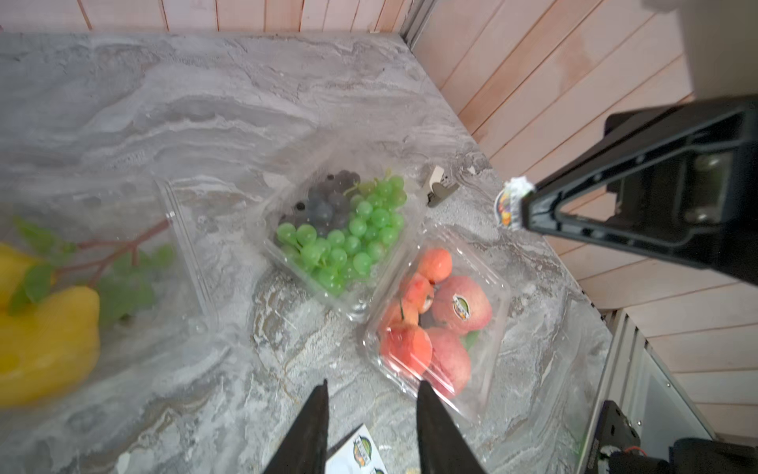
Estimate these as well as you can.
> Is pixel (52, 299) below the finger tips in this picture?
Nope.
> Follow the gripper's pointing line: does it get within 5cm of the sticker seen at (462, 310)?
Nope.
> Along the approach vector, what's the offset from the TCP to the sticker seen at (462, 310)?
14.2cm.
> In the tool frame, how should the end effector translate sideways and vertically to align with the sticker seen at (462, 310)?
Right: 8.8cm, then down: 8.5cm.
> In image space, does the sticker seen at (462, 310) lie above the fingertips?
Yep.
